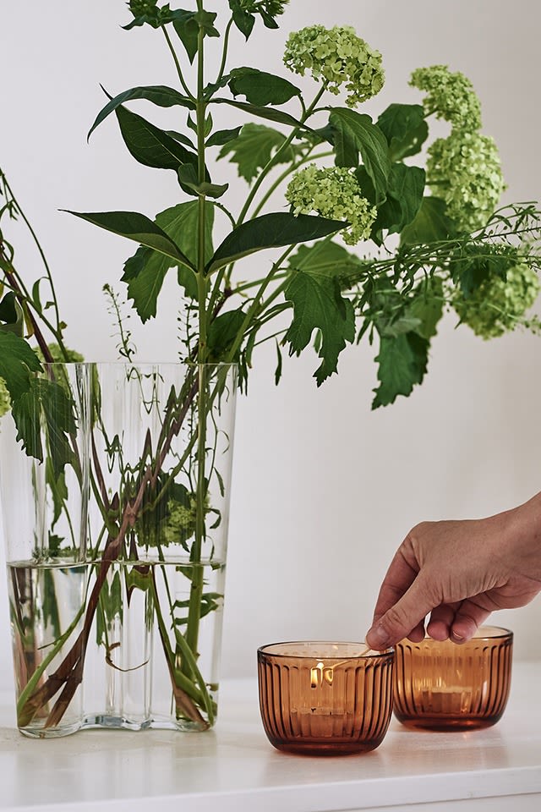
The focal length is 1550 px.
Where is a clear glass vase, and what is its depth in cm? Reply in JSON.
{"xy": [158, 543], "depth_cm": 108.7}
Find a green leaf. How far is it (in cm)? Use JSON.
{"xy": [271, 236], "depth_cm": 103.5}
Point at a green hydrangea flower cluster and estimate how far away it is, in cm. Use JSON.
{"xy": [336, 61], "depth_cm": 105.9}
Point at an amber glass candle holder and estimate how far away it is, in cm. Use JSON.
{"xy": [325, 696], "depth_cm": 102.7}
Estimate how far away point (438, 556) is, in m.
1.074
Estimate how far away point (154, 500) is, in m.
1.085
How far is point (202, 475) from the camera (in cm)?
109.0
